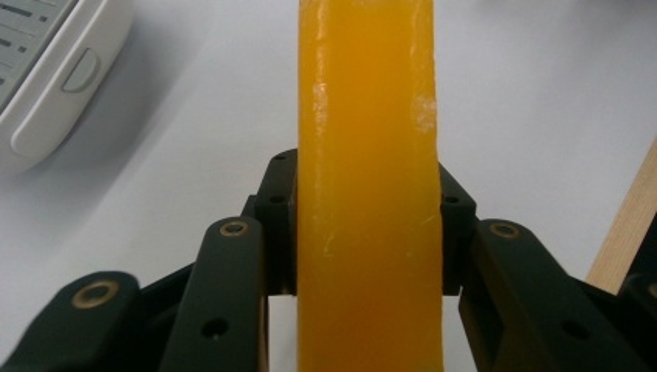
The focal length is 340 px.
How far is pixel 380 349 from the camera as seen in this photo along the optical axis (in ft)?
0.230

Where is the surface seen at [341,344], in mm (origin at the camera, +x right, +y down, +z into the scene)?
(3, 33, 70)

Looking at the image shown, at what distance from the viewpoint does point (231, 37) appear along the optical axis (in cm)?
18.8

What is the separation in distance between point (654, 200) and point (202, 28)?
268 millimetres

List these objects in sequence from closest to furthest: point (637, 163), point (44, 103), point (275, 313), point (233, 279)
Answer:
point (233, 279), point (44, 103), point (275, 313), point (637, 163)

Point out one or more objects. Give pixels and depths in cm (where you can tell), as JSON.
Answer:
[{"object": "soap dish", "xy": [53, 70], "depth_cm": 12.9}, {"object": "orange soap", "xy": [369, 179]}]

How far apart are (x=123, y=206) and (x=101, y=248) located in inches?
0.90

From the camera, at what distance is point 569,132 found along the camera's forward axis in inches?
7.39

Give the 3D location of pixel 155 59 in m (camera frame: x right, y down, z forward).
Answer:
(-0.096, -0.070, 0.185)

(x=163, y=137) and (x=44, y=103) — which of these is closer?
(x=44, y=103)

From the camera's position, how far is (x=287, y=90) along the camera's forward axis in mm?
184

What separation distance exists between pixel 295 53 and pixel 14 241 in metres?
0.173

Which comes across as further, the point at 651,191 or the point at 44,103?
the point at 651,191

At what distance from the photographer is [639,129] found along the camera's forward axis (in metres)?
0.190

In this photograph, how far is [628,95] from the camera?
0.635ft

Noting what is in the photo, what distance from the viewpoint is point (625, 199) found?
0.183 m

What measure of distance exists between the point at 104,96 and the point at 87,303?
163 mm

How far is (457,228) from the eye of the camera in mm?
80
